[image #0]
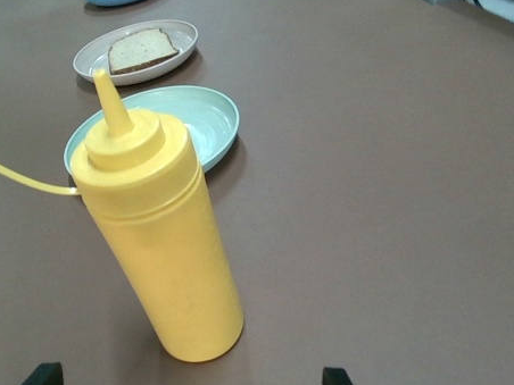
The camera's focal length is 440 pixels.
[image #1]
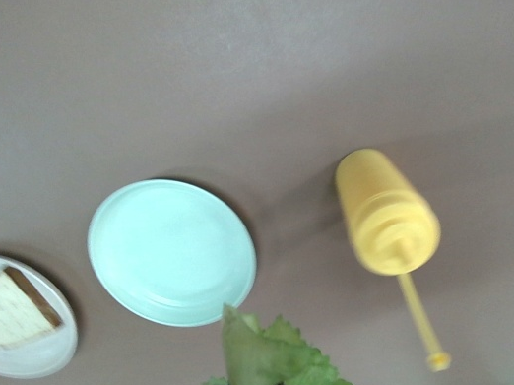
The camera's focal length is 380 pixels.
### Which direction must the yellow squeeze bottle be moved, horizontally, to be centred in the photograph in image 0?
right

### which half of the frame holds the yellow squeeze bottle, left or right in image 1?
right

